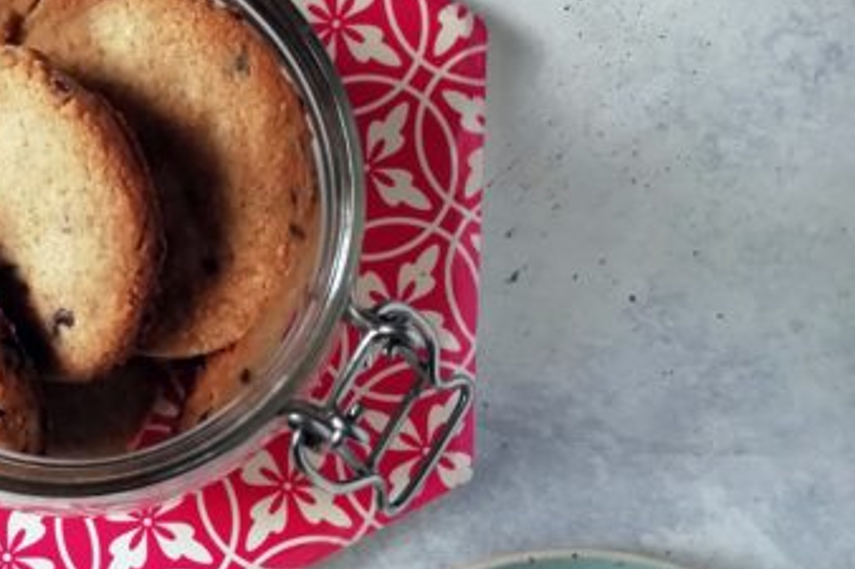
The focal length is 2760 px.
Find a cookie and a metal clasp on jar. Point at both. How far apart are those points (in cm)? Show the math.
Cookie: pixel (201, 150), depth ≈ 52.4 cm
Metal clasp on jar: pixel (342, 413), depth ≈ 55.4 cm
Offset in the image plane ≈ 5.7 cm
Depth offset = 55.4 - 52.4 = 3.0 cm
Straight-line distance = √(offset in the image plane² + depth offset²) = √(5.7² + 3.0²) = 6.4 cm
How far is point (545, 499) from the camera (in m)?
0.59
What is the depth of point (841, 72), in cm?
59.4
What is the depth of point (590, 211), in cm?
59.2
